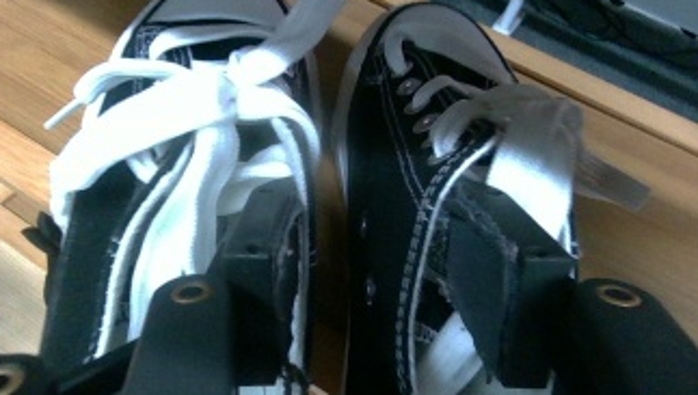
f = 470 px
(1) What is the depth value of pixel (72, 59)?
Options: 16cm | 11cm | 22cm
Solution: 22cm
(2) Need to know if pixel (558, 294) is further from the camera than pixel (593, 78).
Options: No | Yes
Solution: No
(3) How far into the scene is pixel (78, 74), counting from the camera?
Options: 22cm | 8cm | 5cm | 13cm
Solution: 22cm
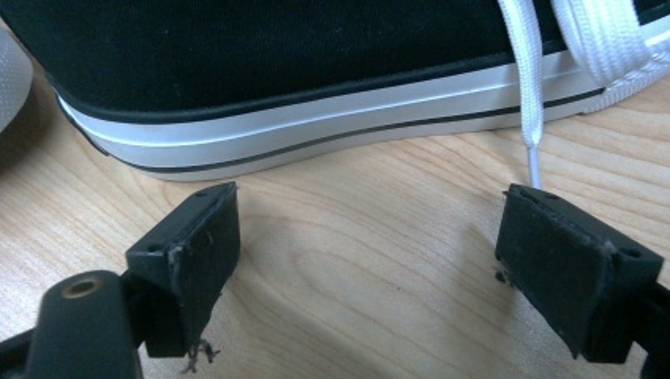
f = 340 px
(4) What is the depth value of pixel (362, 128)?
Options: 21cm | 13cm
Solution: 13cm
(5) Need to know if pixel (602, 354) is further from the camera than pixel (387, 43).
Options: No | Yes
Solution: No
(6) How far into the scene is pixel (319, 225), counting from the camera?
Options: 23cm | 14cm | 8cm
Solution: 14cm
